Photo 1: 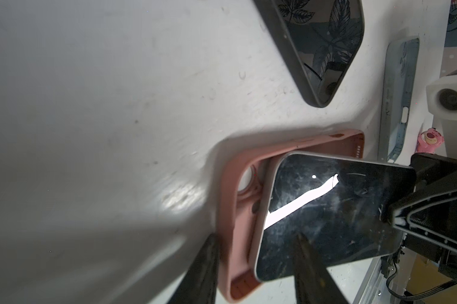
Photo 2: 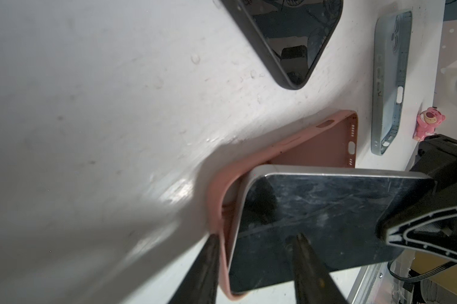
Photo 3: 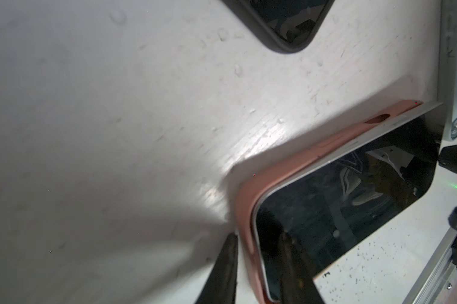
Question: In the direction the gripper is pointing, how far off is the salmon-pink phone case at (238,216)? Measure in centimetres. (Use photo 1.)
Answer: I'd say 0.9 centimeters.

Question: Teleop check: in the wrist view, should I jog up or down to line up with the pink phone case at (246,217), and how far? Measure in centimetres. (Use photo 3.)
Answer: Estimate: 1.9 centimeters up.

